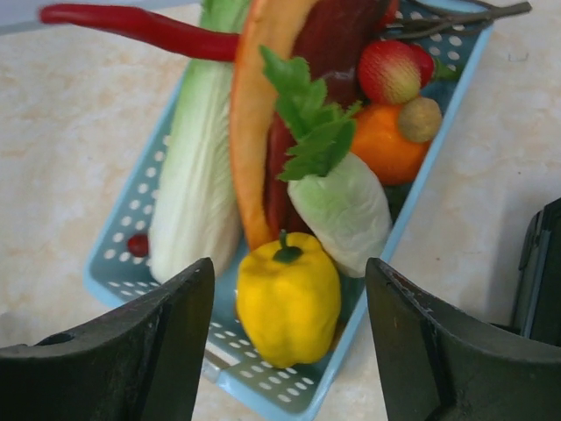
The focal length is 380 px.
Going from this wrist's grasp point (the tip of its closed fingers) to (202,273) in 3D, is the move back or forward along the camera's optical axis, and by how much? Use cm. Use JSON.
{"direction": "back", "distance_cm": 2.0}

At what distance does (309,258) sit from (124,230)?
0.534 feet

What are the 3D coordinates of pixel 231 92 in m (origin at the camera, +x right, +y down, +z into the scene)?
(-0.029, -0.071, 0.232)

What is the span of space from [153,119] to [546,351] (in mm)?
429

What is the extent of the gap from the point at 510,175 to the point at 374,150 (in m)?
0.119

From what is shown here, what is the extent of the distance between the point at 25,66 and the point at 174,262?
0.436 meters

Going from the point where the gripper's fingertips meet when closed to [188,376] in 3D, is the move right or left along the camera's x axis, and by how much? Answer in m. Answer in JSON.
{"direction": "left", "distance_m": 0.031}

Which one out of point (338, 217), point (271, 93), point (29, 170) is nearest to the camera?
point (338, 217)

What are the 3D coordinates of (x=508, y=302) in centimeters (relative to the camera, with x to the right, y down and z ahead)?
(16.6, 6.6, 26.4)

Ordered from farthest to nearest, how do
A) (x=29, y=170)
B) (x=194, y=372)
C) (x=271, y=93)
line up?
1. (x=29, y=170)
2. (x=271, y=93)
3. (x=194, y=372)

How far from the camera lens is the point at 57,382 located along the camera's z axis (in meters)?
0.052

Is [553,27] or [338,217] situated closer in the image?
[338,217]

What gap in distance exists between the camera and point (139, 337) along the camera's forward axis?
79mm

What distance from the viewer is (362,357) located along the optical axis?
29.2 centimetres

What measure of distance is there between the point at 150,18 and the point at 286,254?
165 millimetres

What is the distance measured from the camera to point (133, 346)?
76 mm

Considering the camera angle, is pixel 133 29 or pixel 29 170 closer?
pixel 133 29

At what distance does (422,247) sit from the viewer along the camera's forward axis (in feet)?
0.966

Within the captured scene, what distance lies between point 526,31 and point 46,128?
1.763ft

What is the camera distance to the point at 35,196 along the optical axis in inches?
18.43

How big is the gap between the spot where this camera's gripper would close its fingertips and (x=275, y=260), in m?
0.113

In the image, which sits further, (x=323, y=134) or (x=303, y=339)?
(x=303, y=339)

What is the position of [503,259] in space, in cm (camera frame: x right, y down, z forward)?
(16.6, 3.6, 27.2)

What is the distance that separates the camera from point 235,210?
30.0cm

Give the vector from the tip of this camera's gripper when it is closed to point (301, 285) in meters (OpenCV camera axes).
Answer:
(0.009, 0.026, 0.090)

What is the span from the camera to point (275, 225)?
0.941 feet

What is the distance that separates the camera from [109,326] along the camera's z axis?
8.3cm
